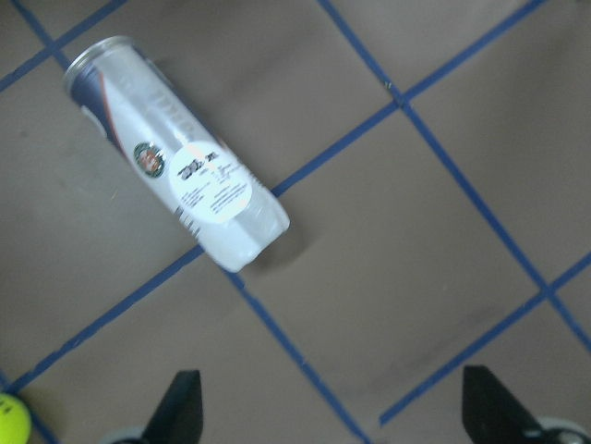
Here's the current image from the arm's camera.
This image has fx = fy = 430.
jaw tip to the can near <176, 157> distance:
23.5 centimeters
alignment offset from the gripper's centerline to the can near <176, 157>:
left: 10.9 centimeters and up: 9.1 centimeters
